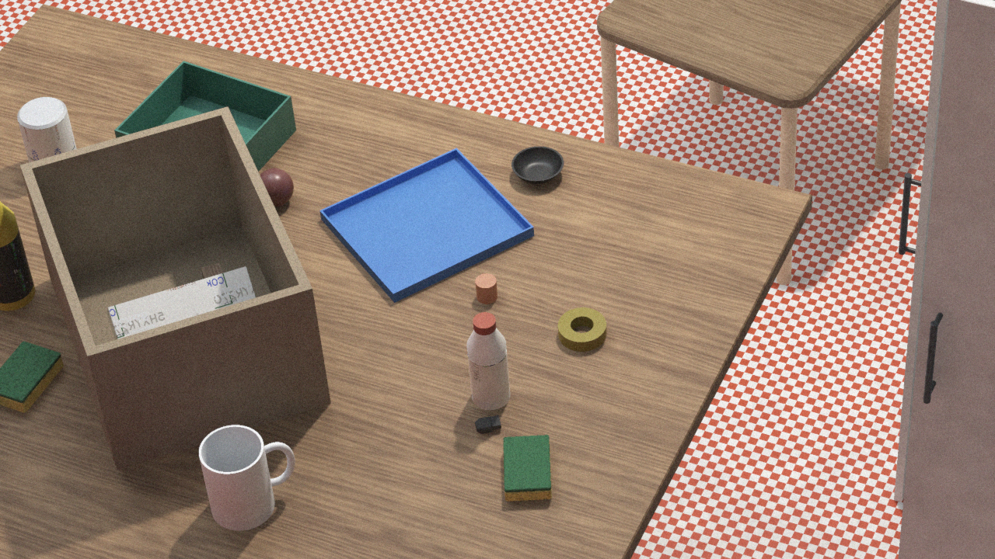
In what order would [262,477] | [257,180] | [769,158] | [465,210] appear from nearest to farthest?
[262,477] → [257,180] → [465,210] → [769,158]

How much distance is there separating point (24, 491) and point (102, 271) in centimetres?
41.6

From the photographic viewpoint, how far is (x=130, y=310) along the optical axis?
10.667ft

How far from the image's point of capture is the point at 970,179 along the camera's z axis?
10.481ft

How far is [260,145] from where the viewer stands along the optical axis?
3.555 metres

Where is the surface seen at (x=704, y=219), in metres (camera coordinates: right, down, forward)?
(0.300, -0.087, 3.442)

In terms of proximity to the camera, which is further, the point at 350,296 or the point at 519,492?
the point at 350,296

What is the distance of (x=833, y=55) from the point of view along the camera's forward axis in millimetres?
4198

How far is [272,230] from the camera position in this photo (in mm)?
3174

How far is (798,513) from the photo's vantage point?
404.9 cm

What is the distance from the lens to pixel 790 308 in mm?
4400

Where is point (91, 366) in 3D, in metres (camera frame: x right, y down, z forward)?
(-0.517, 0.111, 3.022)

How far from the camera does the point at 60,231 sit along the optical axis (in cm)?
336.6

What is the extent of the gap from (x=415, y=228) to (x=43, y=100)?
1.967 ft

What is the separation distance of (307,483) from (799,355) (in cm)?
143.7

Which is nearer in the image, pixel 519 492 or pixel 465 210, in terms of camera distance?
pixel 519 492

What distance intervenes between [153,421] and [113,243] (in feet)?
1.276
